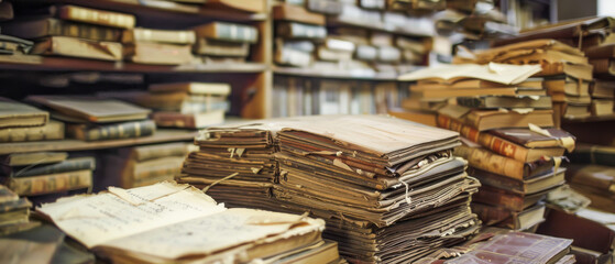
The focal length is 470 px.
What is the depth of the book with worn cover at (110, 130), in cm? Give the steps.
Edges: (65, 133), (156, 128)
True span ~ 38.9 cm
Span in pixels = sqrt((156 - 65)**2 + (133 - 128)**2) = 91 px
Distance from the camera = focal length * true span / span in pixels = 470 * 38.9 / 91 = 200.9 cm
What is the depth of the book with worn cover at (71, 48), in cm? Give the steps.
Edges: (35, 44), (123, 52)
True span ~ 35.5 cm
Span in pixels = sqrt((123 - 35)**2 + (52 - 44)**2) = 88 px
Distance from the camera = focal length * true span / span in pixels = 470 * 35.5 / 88 = 189.6 cm
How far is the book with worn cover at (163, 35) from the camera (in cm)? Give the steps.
Edges: (122, 34), (196, 37)
True span ~ 33.9 cm
Span in pixels = sqrt((196 - 122)**2 + (37 - 34)**2) = 74 px
Distance from the camera = focal length * true span / span in pixels = 470 * 33.9 / 74 = 215.3 cm
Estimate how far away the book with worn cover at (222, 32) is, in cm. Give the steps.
Edges: (194, 28), (258, 35)
True span ~ 33.4 cm
Span in pixels = sqrt((258 - 194)**2 + (35 - 28)**2) = 64 px
Distance from the camera = focal length * true span / span in pixels = 470 * 33.4 / 64 = 245.3 cm
